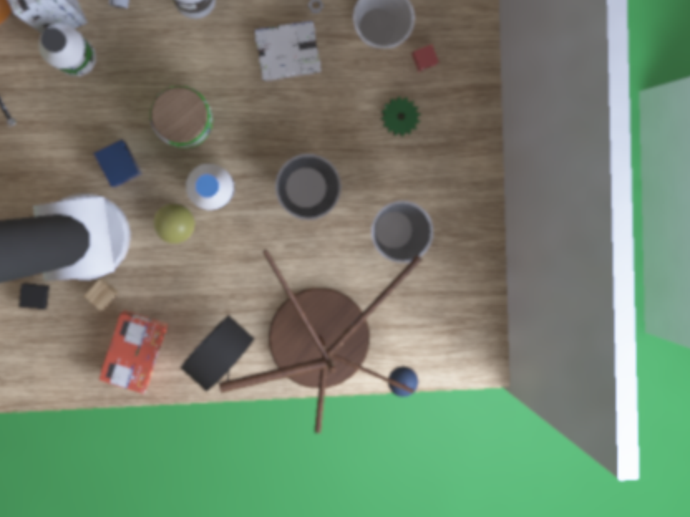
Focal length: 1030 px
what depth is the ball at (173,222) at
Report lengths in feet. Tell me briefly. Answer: Looks like 4.6 feet.
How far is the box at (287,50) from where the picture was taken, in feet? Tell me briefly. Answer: Depth: 4.7 feet.
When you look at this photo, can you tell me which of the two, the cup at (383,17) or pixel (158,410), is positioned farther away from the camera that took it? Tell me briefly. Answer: Pixel (158,410) is deeper.
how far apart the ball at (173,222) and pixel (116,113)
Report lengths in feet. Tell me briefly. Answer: I'd say 0.6 feet.
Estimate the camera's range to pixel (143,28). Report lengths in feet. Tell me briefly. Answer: That's 4.7 feet.
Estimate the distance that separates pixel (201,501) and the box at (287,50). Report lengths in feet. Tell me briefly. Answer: roughly 4.4 feet
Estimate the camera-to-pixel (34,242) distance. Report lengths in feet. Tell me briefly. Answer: Pixel (34,242) sits about 3.8 feet away.
